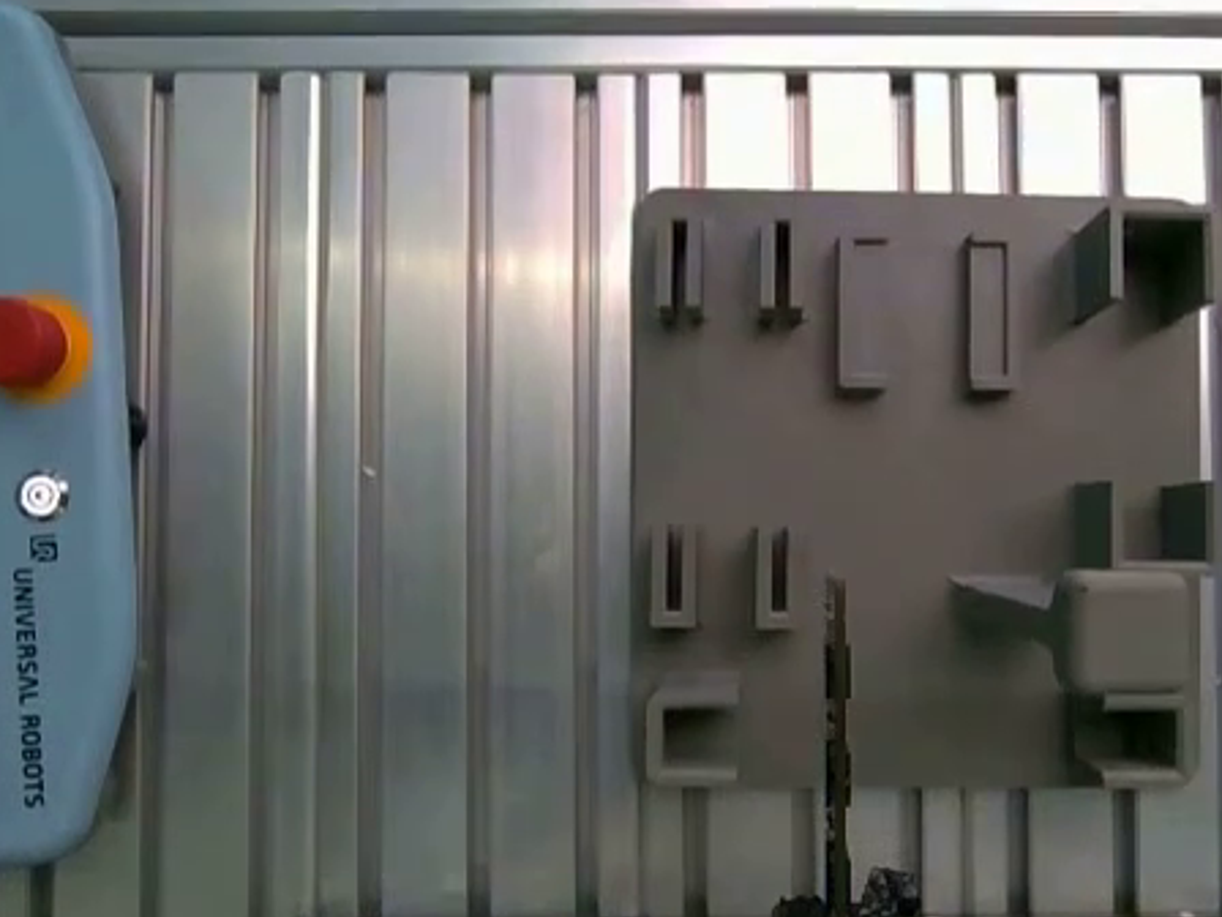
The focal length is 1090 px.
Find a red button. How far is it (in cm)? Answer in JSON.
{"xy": [9, 337], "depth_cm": 33.9}
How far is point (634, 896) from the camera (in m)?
0.39
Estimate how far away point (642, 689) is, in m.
0.39
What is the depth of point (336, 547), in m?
0.39
